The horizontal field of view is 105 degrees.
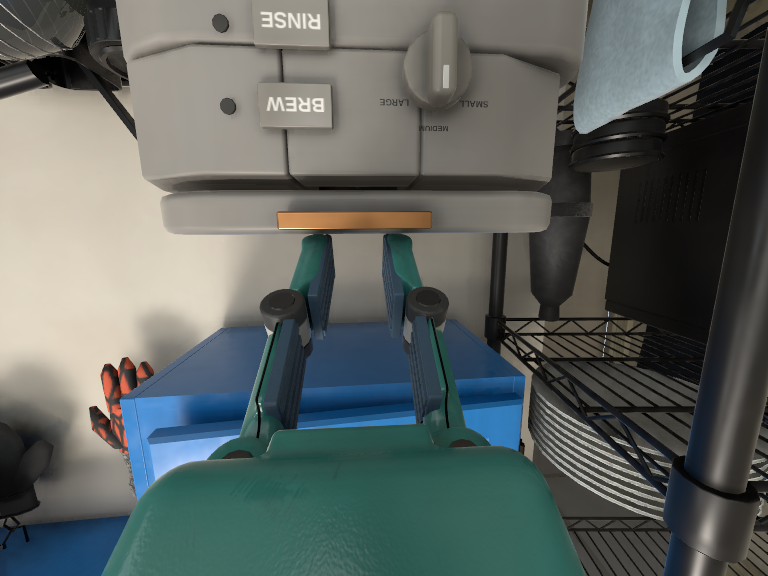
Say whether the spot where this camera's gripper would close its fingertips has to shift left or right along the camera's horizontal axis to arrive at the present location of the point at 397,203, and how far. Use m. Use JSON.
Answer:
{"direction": "right", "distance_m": 0.018}

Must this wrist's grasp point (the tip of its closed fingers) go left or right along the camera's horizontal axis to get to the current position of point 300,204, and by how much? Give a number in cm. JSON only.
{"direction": "left", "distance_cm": 2.3}

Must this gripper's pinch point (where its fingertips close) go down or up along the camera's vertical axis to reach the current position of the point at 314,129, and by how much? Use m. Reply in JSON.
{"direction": "up", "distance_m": 0.056}

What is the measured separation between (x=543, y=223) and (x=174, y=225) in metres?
0.167

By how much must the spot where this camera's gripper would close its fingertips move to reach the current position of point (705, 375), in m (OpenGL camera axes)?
(0.196, -0.057, -0.035)

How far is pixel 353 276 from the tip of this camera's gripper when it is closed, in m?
0.433

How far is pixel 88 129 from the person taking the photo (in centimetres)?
48.1

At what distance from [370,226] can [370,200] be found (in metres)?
0.018

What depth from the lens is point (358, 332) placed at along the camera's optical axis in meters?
0.520

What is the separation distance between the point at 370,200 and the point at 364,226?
0.71 inches

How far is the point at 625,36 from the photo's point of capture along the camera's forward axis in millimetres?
178

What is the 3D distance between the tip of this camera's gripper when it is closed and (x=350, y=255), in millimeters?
429

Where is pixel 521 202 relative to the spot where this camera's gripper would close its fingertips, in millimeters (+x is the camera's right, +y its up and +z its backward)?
(73, 31, 4)

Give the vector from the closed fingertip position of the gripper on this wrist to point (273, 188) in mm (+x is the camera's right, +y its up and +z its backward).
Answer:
(-45, 45, -18)

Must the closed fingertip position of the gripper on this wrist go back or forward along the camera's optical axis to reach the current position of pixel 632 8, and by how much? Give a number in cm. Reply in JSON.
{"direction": "forward", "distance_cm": 3.5}

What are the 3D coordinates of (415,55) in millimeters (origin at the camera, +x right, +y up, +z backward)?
(12, 85, -109)

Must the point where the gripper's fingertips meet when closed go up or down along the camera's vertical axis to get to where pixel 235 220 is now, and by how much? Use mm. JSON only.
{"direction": "up", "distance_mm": 22}

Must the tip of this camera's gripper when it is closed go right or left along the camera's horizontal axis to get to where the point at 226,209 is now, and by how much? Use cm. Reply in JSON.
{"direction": "left", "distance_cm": 5.4}

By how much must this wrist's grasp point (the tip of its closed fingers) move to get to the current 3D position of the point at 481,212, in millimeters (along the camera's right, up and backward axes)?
(55, 27, 4)

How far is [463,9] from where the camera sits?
0.115m
